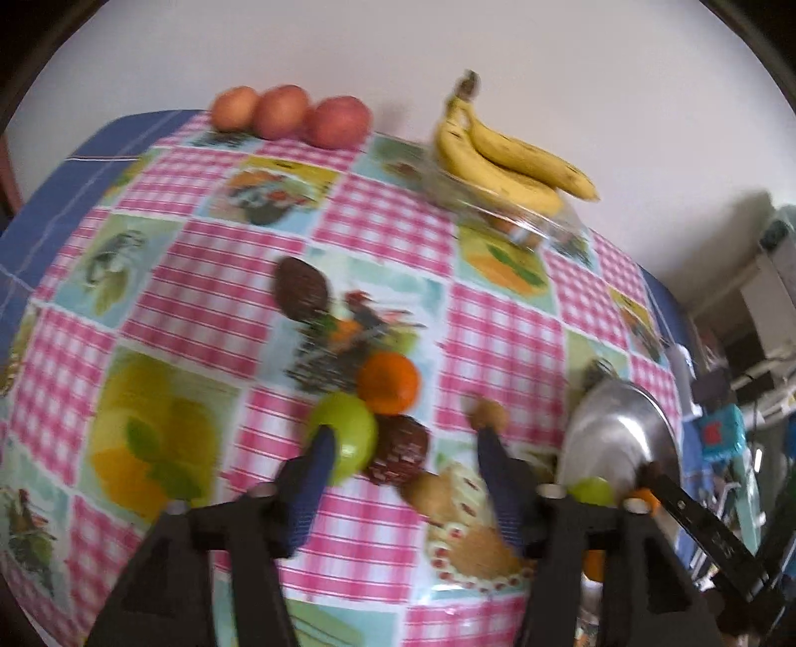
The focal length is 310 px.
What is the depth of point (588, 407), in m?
0.209
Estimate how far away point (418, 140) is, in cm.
36.2
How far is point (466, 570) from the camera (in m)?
0.163
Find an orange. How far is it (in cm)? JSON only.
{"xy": [388, 380], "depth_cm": 17.3}
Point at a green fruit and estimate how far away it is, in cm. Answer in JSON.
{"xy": [352, 423], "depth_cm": 15.4}
